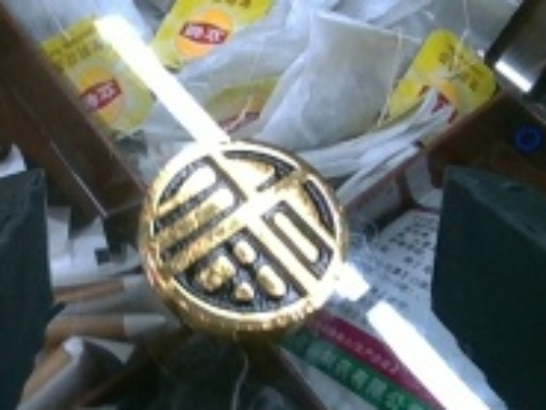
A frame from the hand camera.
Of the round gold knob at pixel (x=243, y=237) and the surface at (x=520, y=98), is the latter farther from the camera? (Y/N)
Y.

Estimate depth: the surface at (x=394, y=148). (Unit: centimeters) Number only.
15.2

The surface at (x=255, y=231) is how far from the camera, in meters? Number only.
0.123

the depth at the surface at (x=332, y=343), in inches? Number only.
5.9

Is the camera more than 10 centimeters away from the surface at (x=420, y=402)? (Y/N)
Y.

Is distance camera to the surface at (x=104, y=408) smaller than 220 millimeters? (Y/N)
Y.

